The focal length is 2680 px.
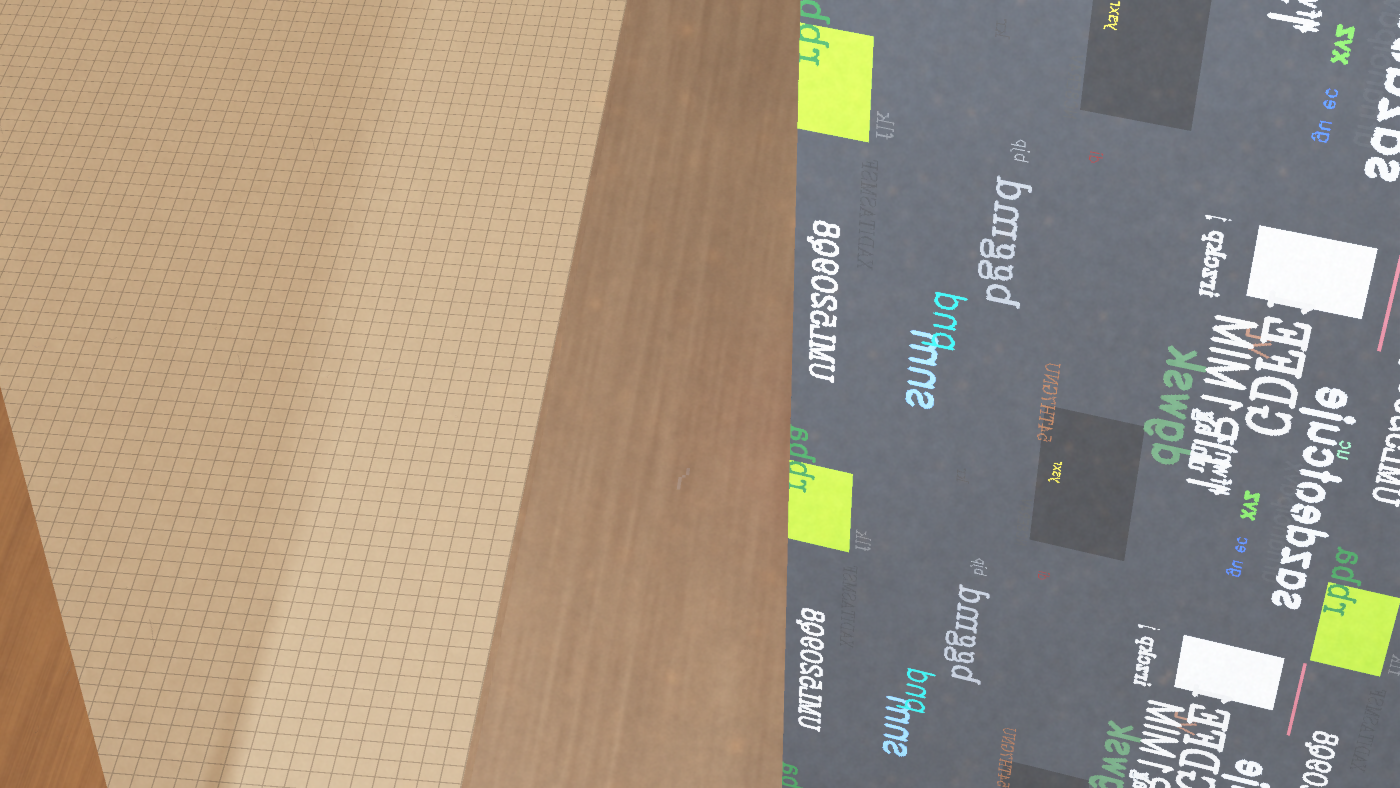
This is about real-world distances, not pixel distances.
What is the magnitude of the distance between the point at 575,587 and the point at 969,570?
17.3 cm

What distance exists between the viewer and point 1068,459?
391 mm

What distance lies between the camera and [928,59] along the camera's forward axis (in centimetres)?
34.9

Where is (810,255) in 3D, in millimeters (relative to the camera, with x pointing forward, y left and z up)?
(379, -16, 20)

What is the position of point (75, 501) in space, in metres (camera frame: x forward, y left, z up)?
(1.557, 0.363, -0.063)

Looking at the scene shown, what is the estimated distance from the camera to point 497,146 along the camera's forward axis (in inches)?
70.32

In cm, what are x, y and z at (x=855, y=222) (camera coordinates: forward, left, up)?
(37.2, -2.2, 2.4)

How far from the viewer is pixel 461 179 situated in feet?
5.781

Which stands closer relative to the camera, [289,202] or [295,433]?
[295,433]

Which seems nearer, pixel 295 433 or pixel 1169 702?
pixel 1169 702

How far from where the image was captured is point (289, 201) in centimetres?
174.7

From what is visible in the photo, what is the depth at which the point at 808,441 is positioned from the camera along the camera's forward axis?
405 mm

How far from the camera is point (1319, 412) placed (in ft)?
1.212

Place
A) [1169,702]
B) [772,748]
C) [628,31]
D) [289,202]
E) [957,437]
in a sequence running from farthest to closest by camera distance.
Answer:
[289,202]
[628,31]
[772,748]
[1169,702]
[957,437]

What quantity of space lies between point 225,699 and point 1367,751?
1104mm

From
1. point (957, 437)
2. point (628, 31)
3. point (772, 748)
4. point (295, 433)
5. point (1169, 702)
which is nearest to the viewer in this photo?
point (957, 437)

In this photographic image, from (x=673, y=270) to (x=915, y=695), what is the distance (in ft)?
0.735

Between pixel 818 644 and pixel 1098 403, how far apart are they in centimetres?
7.8

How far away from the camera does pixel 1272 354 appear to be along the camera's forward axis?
14.36 inches

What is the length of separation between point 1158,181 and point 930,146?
0.031m

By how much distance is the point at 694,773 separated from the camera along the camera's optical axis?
0.537 metres

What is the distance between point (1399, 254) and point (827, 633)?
0.414 feet
